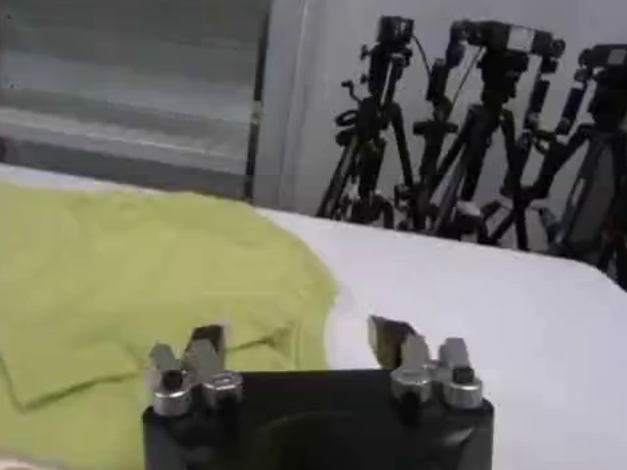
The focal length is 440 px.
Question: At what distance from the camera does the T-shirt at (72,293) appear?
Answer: 0.310 m

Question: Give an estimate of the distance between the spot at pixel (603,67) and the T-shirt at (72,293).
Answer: 1.204 m

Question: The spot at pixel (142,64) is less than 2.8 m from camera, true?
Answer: Yes

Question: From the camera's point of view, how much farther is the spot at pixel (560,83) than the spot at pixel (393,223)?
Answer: 0.272 m

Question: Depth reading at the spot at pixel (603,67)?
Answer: 1.053 m

